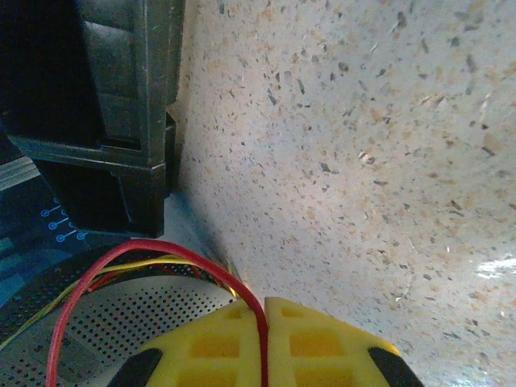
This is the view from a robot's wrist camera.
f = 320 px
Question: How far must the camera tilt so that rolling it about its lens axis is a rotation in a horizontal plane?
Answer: 62°

